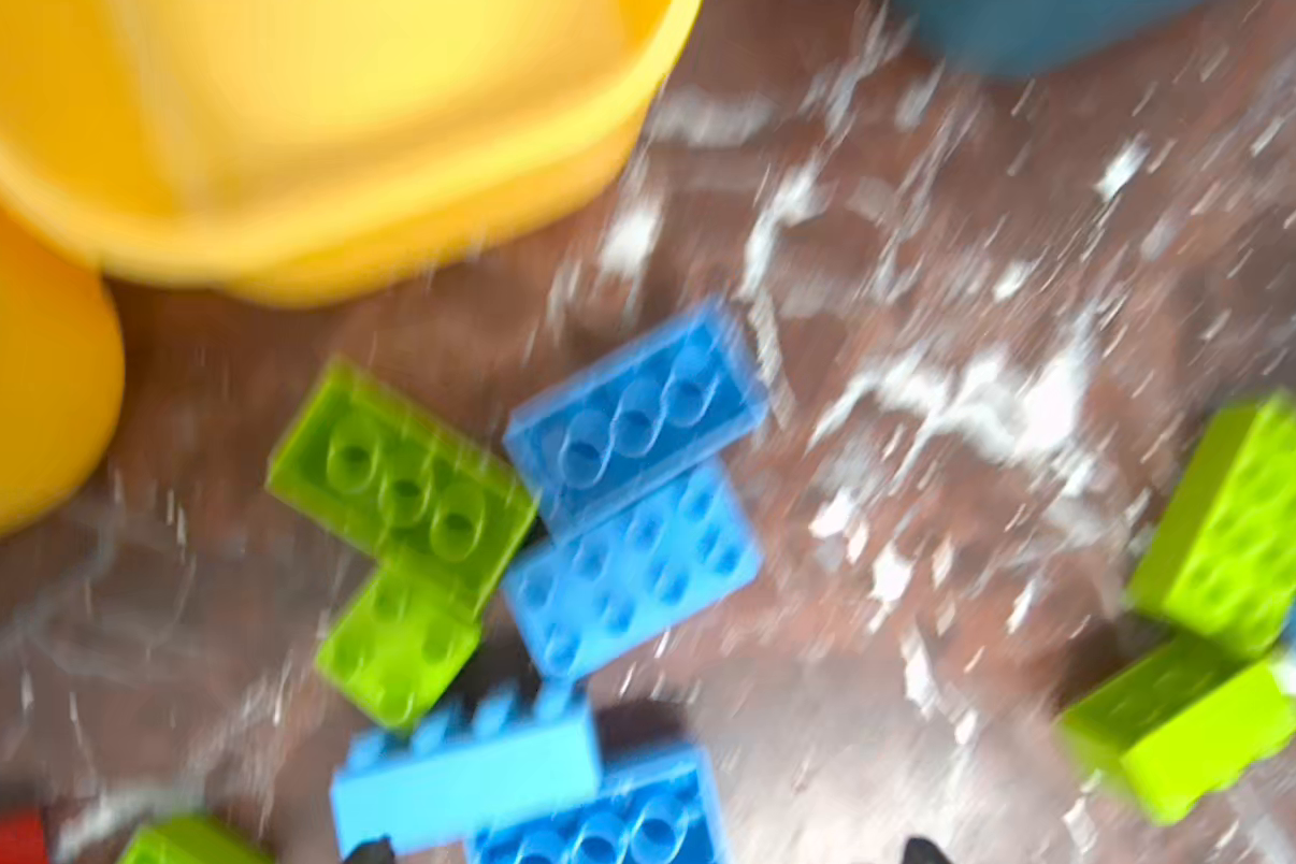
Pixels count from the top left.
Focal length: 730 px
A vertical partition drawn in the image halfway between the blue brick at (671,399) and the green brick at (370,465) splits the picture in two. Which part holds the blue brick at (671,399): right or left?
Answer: right
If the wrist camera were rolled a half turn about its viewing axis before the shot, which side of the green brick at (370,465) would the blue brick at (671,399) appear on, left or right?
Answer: left
